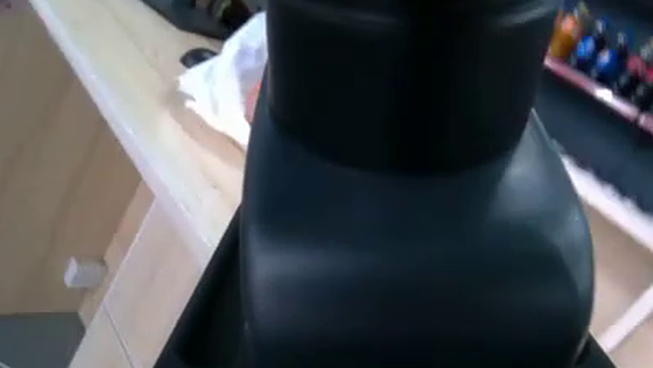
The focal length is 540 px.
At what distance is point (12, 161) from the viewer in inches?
47.86

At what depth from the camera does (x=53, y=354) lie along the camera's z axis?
4.695 ft

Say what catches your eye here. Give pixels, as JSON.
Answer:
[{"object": "bottle", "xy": [566, 36]}]

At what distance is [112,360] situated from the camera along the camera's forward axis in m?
0.505

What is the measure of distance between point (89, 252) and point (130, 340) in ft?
3.601

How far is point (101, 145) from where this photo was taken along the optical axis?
130.0 cm

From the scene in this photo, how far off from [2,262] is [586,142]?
2128mm

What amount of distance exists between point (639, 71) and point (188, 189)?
84.29 inches

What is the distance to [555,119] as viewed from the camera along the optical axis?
2334 mm

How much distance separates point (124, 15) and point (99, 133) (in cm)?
48.3

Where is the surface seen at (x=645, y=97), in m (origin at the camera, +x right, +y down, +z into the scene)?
(1.239, -0.333, 2.122)

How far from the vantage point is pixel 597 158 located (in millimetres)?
2211

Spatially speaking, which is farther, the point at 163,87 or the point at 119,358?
the point at 163,87

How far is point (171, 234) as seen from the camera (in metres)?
0.452

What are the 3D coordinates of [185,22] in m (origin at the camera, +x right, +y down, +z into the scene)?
(-0.251, -0.286, 0.982)

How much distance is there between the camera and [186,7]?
3.521 feet

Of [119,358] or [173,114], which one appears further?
[173,114]
